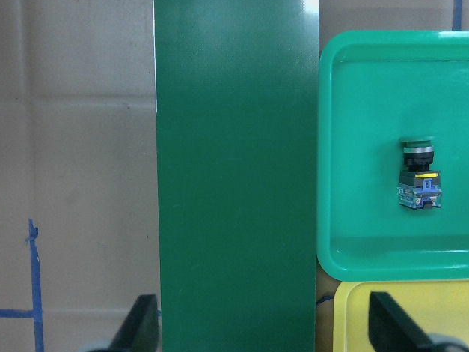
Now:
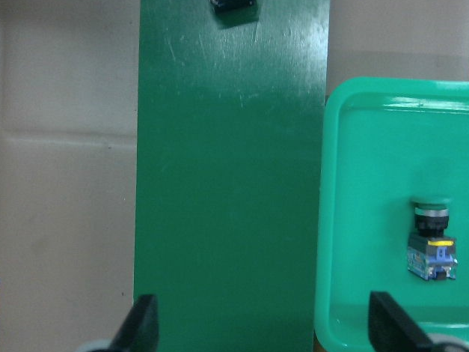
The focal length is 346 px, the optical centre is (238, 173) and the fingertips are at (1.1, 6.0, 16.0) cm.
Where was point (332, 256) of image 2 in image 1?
[330, 196]
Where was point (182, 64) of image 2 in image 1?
[193, 32]
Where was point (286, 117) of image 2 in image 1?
[283, 75]
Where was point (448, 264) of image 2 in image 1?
[434, 194]
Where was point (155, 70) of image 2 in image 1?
[170, 40]
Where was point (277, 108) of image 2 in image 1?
[275, 67]
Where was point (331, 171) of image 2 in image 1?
[327, 118]
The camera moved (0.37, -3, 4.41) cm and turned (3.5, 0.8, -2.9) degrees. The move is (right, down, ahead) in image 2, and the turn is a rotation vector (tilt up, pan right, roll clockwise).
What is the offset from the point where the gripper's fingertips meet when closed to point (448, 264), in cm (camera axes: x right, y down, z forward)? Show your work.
Same point in image 1: (434, 194)
Lens distortion: small
Corrected for the turn = (434, 194) rotated by (-3.5, -0.8, 2.9) degrees = (427, 225)
Shift in y = 225 - 264 = -39 px
Pixels from centre = 225 - 173 = 52 px
Depth = (focal length · move down - pixels from centre · move ahead) / shift = (346 · (-3) - 52 · 4.41) / (-39) = (-1038 - 229.32) / (-39) = -1267.32 / (-39) = 32.5 cm
Right of the camera = (x - centre x) · depth / focal length = (448 - 238) · 32.5 / 346 = 19.7 cm
Down from the camera = (y - centre y) · depth / focal length = (264 - 173) · 32.5 / 346 = 8.5 cm
From the fingertips = (right, down, depth) - fingertips = (19.7, 8.5, 32.5) - (1.1, 6.0, 16.0) = (18.6, 2.5, 16.5) cm
Is that point where the fingertips would close? no
